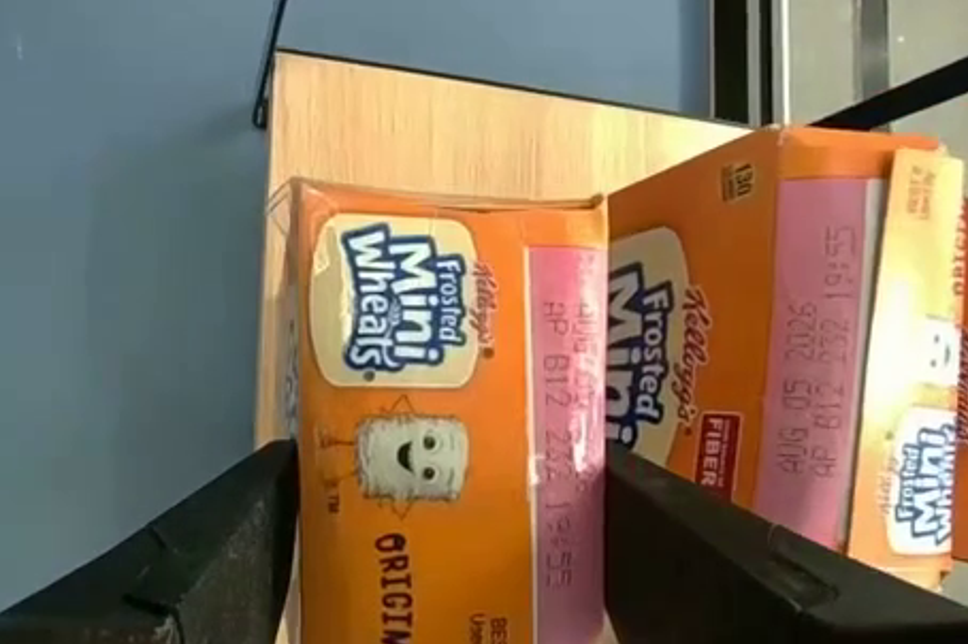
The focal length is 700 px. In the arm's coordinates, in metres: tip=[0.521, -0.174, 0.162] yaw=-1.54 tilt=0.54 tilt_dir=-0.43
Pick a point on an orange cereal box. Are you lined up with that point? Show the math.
Orange cereal box: pixel (446, 306)
Going straight down, the gripper lands at: (454, 477)
Offset right in the image ≈ -0.009 m
Offset up in the image ≈ 0.022 m
Image right, in the arm's axes = (cos(yaw), sin(yaw)) = (cos(-1.54), sin(-1.54)) = (0.031, -1.000)
Image up, in the arm's axes = (-sin(yaw), cos(yaw)) = (1.000, 0.031)
Move = offset right × image right + offset up × image up = -0.009 × (0.031, -1.000) + 0.022 × (1.000, 0.031) = (0.022, 0.010) m
New position = tip + move = (0.521, -0.174) + (0.022, 0.010) = (0.543, -0.164) m
Length of the move = √(0.022² + 0.010²) = 0.024 m
Lined up (within 0.02 m)? 0.024 ≥ 0.02, so no
